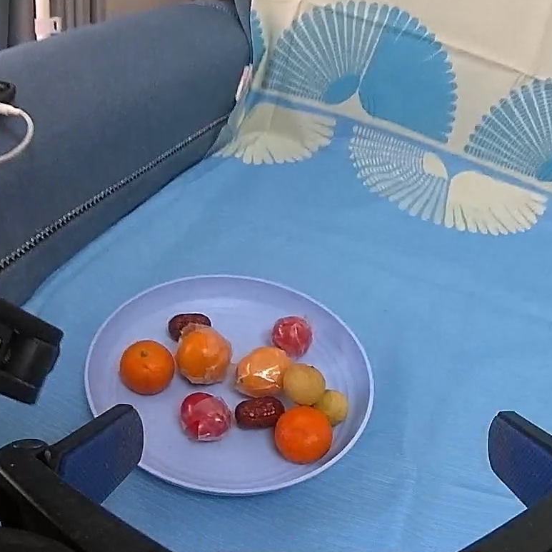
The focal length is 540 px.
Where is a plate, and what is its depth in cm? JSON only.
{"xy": [239, 464], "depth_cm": 33.1}
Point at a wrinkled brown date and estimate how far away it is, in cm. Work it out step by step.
Position in the image: (255, 413)
Edge pixels: (235, 416), (284, 410)
Size in pixels = √((284 − 235)² + (416 − 410)²) = 49 px
True size ≈ 3.3 cm
Depth = focal length × true size ÷ size in pixels = 540 × 3.3 ÷ 49 = 36.4 cm
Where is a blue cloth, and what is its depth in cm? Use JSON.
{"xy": [469, 325], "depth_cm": 47.8}
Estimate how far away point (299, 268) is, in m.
0.51
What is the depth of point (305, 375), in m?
0.36
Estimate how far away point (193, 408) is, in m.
0.33
